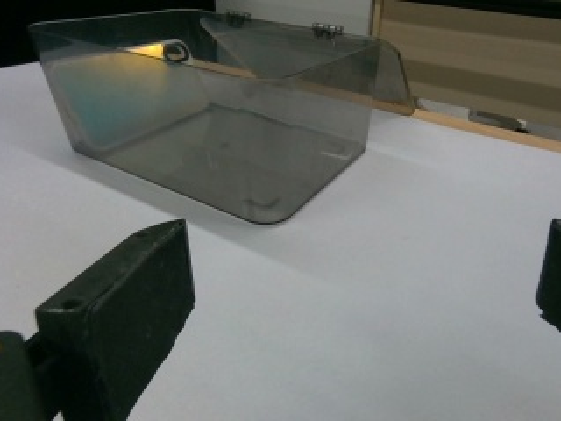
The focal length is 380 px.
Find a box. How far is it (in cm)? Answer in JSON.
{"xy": [214, 100], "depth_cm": 22.0}
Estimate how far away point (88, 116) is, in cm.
29.0
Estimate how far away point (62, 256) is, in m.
0.222
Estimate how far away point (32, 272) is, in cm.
21.1
